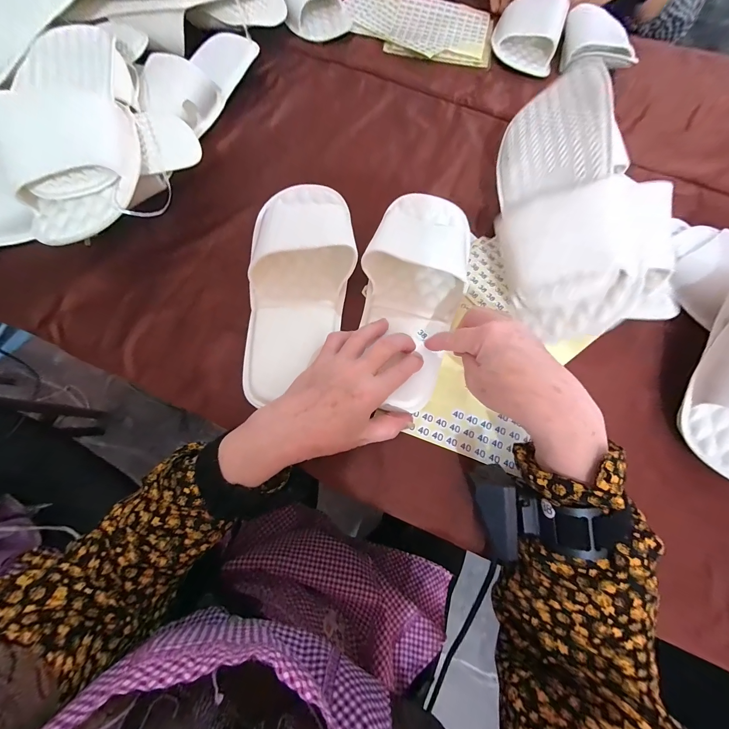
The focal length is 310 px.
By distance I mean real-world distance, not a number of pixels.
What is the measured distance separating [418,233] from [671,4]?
30.75 inches

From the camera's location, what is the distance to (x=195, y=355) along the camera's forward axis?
31.6 centimetres

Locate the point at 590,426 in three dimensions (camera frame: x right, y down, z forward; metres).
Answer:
(0.149, 0.041, 0.208)

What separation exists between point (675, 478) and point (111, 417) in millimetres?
1409

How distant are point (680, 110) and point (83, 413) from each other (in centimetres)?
159.1

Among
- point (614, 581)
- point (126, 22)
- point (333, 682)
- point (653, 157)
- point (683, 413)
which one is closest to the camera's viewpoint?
point (614, 581)

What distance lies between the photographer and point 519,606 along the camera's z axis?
248 millimetres

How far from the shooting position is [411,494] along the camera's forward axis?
285mm

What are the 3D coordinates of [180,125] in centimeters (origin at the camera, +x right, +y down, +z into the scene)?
(-21.5, -27.9, 36.6)

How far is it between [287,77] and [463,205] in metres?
0.352

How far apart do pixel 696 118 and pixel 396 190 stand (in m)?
0.542

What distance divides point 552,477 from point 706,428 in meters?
0.216

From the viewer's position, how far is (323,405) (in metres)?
0.253

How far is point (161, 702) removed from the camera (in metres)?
0.203

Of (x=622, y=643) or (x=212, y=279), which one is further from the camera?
(x=212, y=279)

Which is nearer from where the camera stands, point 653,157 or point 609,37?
point 653,157

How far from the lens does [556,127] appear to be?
0.338m

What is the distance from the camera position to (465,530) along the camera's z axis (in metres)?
0.284

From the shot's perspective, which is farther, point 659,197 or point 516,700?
point 659,197

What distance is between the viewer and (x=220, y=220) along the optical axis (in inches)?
15.37

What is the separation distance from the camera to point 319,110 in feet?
1.544

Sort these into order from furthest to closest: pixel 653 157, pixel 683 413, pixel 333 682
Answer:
1. pixel 653 157
2. pixel 683 413
3. pixel 333 682

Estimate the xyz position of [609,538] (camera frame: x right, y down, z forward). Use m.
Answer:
(0.165, 0.117, 0.212)
